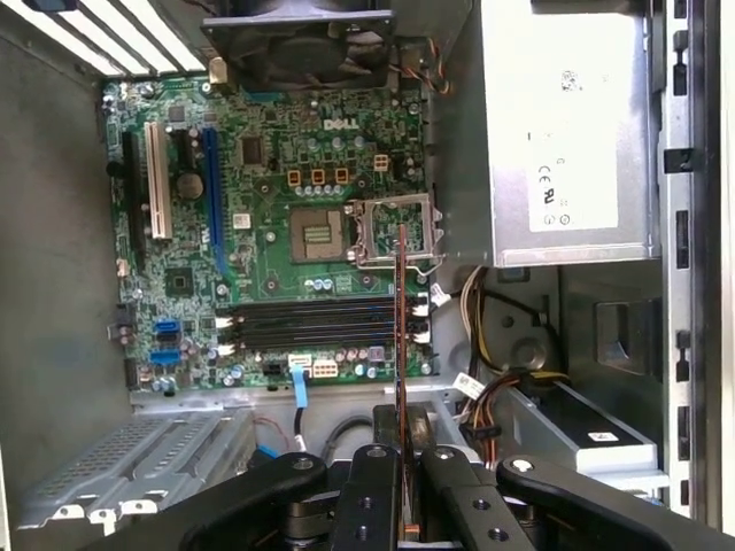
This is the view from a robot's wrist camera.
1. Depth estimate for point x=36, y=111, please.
11.0 inches
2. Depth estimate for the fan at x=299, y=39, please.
9.1 inches
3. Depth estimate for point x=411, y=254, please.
13.4 inches
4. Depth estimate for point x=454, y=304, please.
14.5 inches
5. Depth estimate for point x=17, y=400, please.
9.8 inches
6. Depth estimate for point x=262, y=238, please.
13.9 inches
